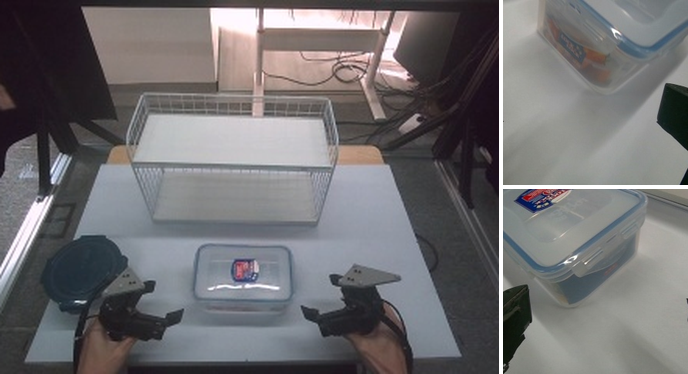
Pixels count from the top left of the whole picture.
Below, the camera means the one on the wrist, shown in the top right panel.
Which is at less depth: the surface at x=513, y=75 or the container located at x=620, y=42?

container located at x=620, y=42

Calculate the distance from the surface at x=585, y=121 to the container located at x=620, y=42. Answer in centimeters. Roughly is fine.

7

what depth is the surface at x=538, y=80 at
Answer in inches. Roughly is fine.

6

